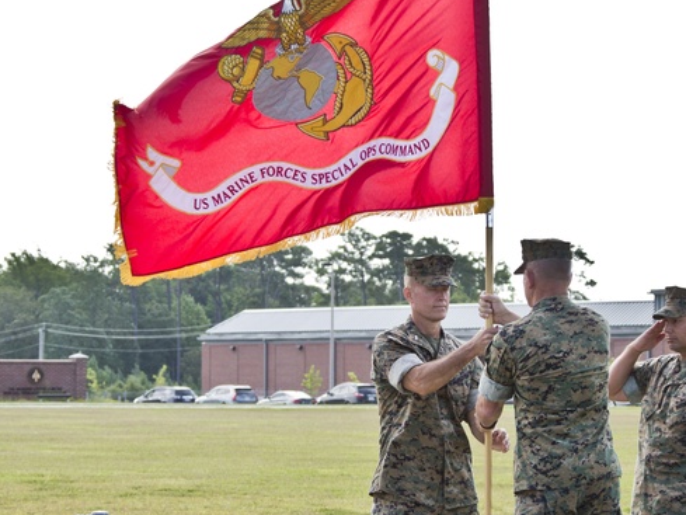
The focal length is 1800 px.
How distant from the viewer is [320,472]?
31722 mm

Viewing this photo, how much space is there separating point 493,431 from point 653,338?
1.28 m

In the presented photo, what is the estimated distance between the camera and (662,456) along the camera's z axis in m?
9.05

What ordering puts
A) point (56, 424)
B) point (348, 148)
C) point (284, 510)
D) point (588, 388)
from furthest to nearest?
point (56, 424) > point (284, 510) > point (348, 148) > point (588, 388)

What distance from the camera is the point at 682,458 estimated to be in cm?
899

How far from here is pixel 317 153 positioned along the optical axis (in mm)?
9809

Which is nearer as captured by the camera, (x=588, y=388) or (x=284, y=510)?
(x=588, y=388)

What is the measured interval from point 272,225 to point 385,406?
4.66 ft

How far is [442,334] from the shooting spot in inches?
357

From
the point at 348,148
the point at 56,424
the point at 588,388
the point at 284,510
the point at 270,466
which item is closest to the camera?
the point at 588,388

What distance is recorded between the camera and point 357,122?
386 inches

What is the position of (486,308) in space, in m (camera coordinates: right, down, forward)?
(0.66, 0.24, 8.43)

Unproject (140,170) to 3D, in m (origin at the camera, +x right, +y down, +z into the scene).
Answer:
(-1.14, -0.49, 10.14)

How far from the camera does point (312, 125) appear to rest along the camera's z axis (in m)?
9.86

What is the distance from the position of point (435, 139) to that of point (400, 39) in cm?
64

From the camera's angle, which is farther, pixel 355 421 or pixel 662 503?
pixel 355 421

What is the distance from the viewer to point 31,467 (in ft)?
107

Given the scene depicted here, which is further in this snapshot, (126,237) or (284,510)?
(284,510)

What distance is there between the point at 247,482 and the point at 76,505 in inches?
213

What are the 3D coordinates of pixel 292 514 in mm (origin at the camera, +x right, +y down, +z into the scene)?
(-641, 3265, 22845)

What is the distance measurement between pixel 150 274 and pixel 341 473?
21.6m

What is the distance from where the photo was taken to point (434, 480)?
8696mm

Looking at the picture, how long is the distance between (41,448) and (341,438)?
30.2 ft
